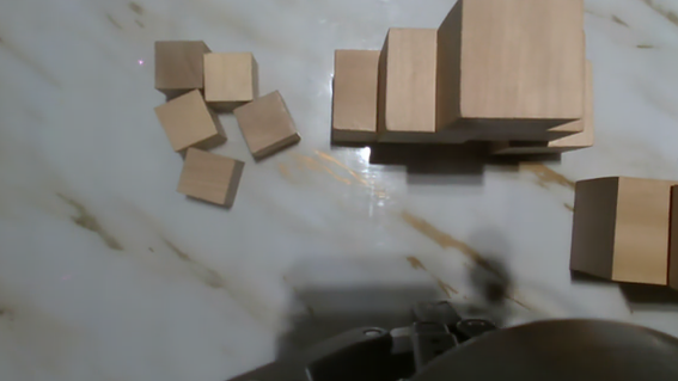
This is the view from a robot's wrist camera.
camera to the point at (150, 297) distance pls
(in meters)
0.355 m

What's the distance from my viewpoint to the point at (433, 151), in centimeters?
35.9 cm

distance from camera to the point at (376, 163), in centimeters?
35.8 cm

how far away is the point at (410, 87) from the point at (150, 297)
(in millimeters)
220 mm

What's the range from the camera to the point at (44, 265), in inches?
14.0 in

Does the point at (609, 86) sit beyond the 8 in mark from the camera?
yes

